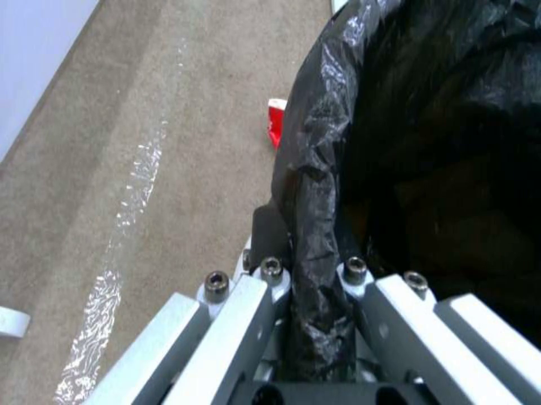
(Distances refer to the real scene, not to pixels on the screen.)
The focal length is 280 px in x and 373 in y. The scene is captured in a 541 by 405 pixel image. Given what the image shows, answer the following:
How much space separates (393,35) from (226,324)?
0.446 feet

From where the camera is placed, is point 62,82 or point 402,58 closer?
point 402,58

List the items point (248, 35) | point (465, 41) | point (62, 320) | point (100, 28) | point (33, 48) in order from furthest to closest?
point (248, 35) → point (100, 28) → point (33, 48) → point (62, 320) → point (465, 41)

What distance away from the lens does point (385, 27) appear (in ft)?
0.448

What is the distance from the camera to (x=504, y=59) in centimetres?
14.6

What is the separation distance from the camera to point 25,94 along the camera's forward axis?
51.5 centimetres

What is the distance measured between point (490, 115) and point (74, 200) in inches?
23.91

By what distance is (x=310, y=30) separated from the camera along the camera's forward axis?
2.821ft

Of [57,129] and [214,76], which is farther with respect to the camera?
[214,76]

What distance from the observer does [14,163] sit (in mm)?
511

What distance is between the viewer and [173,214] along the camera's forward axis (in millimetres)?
541

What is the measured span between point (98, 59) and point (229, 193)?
1.316 feet

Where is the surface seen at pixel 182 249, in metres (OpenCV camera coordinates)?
(-0.167, 0.068, 0.519)

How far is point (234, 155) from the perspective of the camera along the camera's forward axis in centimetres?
62.4

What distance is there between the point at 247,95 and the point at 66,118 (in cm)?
39.5

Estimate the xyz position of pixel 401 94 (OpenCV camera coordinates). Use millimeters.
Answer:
(77, -47, 161)

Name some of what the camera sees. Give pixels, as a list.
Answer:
- bag (315,185)
- red scrap (276,126)

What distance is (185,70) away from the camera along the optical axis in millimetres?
687
